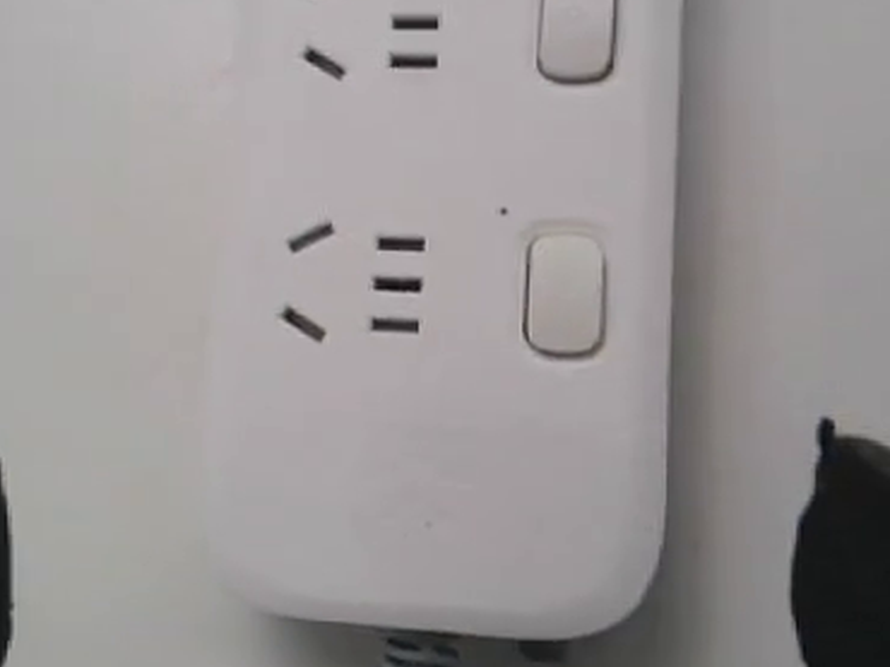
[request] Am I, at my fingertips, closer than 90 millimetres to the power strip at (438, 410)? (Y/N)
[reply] Y
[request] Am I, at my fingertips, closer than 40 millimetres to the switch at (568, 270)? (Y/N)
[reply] N
